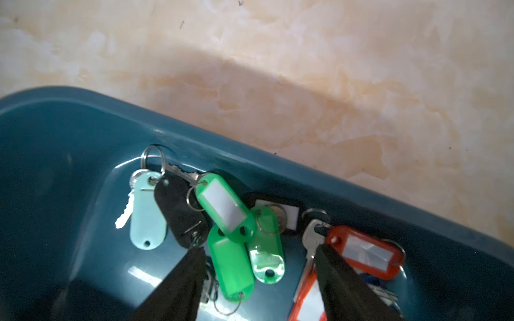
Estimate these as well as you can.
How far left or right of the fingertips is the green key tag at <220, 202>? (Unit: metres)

0.025 m left

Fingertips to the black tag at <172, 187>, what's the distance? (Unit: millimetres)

Approx. 72 mm

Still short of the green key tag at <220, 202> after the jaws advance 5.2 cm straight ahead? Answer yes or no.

No

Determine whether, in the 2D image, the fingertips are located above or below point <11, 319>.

Above

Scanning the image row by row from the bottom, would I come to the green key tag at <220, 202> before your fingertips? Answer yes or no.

No

